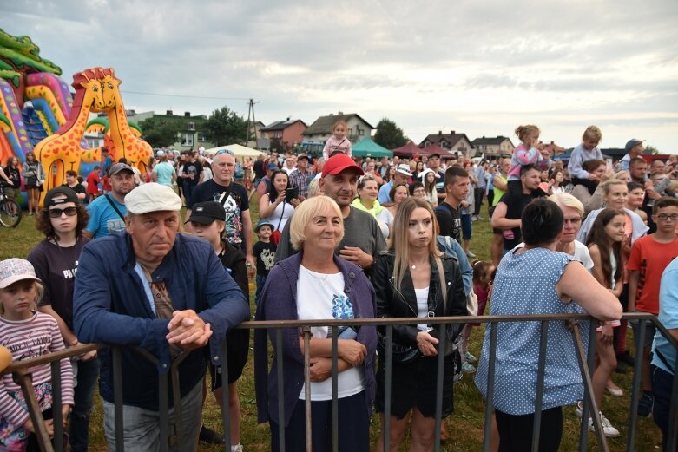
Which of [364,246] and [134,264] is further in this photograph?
[364,246]

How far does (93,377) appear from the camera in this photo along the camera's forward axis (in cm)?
305

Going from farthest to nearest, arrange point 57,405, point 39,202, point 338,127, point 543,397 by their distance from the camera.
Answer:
point 39,202
point 338,127
point 543,397
point 57,405

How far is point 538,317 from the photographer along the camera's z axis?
2348mm

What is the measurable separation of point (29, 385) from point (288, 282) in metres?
1.21

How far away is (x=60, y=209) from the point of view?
3.17m

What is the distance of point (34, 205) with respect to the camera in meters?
13.9

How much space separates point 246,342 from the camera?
2.90m

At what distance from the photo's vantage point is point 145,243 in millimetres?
2117

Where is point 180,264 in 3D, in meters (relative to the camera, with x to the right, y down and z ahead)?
(-0.77, 0.19, 2.23)

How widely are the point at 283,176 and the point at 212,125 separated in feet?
215

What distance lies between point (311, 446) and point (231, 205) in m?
3.33

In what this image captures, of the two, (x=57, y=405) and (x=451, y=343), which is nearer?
(x=57, y=405)

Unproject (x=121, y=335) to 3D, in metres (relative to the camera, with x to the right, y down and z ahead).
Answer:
(-0.89, 0.45, 1.88)

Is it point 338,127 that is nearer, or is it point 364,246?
point 364,246

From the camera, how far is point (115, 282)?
2086 mm

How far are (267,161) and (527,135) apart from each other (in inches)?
468

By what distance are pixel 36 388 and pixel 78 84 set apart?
1518 cm

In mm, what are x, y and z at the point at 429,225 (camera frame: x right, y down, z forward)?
(577, -6, 2928)

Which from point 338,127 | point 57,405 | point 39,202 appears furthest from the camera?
point 39,202

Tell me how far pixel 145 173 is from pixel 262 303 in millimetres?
15077

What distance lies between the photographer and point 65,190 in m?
3.34

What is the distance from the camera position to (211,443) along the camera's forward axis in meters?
3.57
